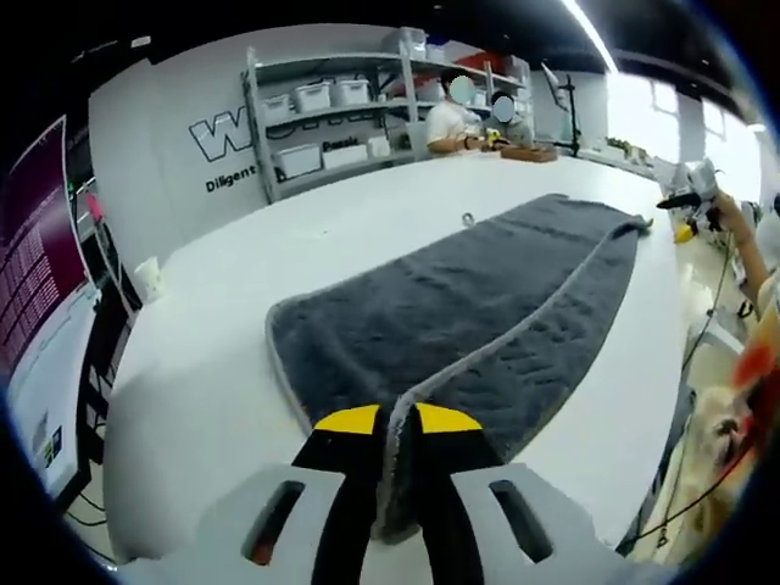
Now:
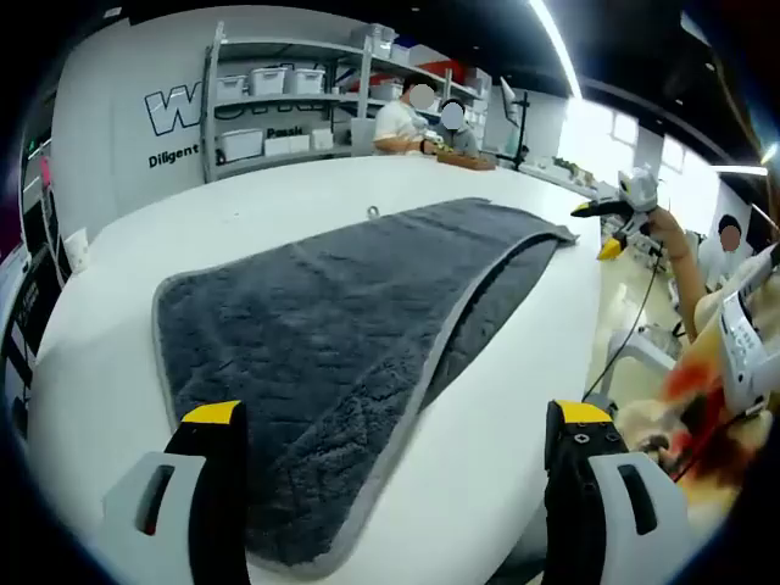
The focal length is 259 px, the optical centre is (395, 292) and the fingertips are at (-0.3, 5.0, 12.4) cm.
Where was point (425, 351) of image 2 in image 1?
[558, 355]
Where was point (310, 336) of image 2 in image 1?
[455, 352]
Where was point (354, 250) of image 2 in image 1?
[466, 261]
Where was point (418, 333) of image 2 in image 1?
[549, 338]
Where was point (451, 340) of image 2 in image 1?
[578, 342]
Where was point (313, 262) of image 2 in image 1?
[433, 277]
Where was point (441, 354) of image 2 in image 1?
[571, 355]
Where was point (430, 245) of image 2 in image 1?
[534, 250]
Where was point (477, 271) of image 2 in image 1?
[581, 272]
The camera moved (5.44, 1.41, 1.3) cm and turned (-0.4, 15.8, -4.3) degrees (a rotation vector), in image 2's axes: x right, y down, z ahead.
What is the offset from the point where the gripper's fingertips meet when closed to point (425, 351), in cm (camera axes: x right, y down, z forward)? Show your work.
Match in image 1: (558, 355)
Lens distortion: too large to triangulate
Depth by eye ≈ 18.8 cm
Right of the camera ≈ 2.3 cm
Down from the camera ≈ 4.4 cm
From the fingertips = (right, down, depth) − fingertips = (2.3, 4.4, 18.8) − (-0.3, 5.0, 12.4) = (2.6, -0.6, 6.4) cm
Would closing now pinch that exact spot? no
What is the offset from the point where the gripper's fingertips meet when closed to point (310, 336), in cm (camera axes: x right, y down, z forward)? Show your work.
Match in image 1: (455, 352)
Lens distortion: too large to triangulate
Depth by eye ≈ 19.3 cm
Right of the camera ≈ -6.7 cm
Down from the camera ≈ 3.5 cm
From the fingertips = (right, down, depth) − fingertips = (-6.7, 3.5, 19.3) − (-0.3, 5.0, 12.4) = (-6.4, -1.5, 6.9) cm
Would closing now pinch that exact spot? no
